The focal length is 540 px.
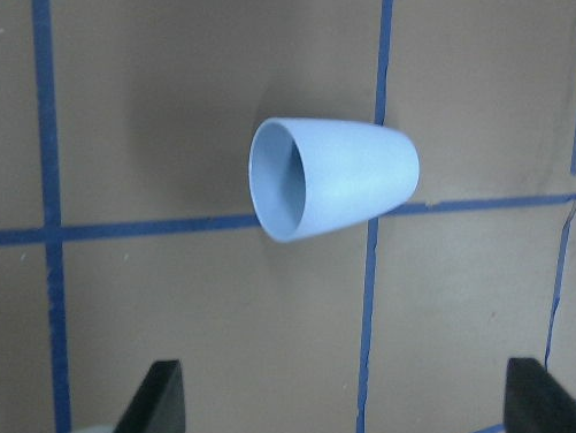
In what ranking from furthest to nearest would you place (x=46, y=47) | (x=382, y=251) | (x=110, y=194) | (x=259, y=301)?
(x=382, y=251)
(x=259, y=301)
(x=110, y=194)
(x=46, y=47)

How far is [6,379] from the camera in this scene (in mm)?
349

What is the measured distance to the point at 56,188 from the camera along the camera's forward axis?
0.343 meters

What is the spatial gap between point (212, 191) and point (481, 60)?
10.50 inches

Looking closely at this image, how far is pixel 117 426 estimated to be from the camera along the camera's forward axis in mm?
111

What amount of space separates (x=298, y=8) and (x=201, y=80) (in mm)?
90

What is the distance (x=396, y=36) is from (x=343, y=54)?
5.1 centimetres

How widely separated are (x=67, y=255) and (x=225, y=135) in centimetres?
13.3

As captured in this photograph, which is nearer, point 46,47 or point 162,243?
point 46,47

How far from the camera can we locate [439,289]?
496 millimetres

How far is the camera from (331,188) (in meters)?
0.340

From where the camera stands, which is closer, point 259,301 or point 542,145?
point 259,301

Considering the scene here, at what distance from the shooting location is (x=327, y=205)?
1.123 ft

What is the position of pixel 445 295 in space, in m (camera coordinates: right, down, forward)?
(0.149, 0.074, 0.501)

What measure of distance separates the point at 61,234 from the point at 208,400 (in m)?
0.167

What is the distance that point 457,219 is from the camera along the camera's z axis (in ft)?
1.610

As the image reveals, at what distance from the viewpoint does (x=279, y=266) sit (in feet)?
1.380

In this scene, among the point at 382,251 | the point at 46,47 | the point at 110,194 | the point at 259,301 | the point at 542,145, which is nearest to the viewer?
the point at 46,47

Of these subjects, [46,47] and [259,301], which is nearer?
[46,47]

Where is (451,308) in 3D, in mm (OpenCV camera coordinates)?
(156, 87, 506)

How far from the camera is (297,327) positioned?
1.432 ft

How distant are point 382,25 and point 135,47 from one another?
19.1 cm

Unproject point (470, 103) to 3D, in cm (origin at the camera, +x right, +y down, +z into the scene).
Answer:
(16.2, -10.0, 47.4)
